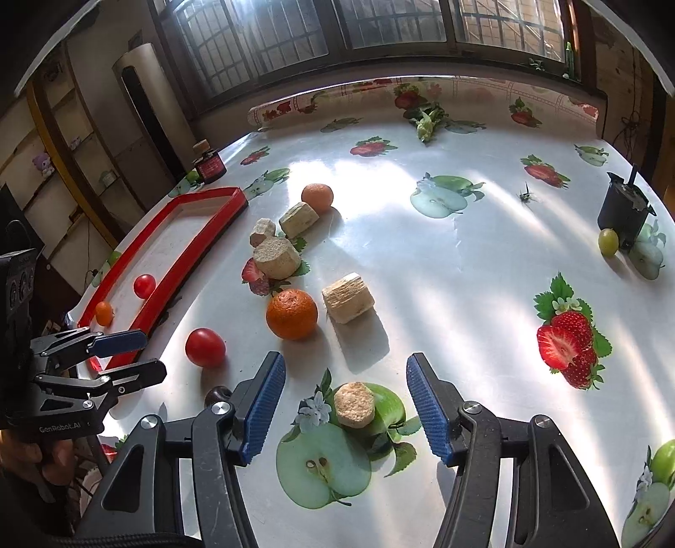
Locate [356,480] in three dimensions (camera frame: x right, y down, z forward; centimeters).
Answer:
(0.7, 10.8, 11.9)

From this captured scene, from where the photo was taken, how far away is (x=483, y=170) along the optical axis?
270 millimetres

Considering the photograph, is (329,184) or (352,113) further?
(352,113)

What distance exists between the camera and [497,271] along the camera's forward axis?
18.0 centimetres

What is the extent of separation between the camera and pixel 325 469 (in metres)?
0.126

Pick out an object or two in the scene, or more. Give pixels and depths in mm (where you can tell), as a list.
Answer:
- black pot (623,211)
- tomato (206,347): 171 mm
- beige chunk (355,404): 132 mm
- grape (608,241)

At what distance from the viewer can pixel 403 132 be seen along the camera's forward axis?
388 millimetres

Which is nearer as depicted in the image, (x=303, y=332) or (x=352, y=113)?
(x=303, y=332)

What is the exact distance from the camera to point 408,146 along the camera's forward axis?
1.129ft

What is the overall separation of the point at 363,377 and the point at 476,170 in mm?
284

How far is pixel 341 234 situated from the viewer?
0.809 feet

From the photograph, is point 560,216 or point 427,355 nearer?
point 427,355

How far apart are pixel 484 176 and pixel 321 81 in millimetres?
1354

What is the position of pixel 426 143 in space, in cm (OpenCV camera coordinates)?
(12.7, -22.8, 34.3)

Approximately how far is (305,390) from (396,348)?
66mm

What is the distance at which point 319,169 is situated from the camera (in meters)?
0.352

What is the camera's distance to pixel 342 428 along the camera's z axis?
0.462 feet

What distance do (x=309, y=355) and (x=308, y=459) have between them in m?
0.072
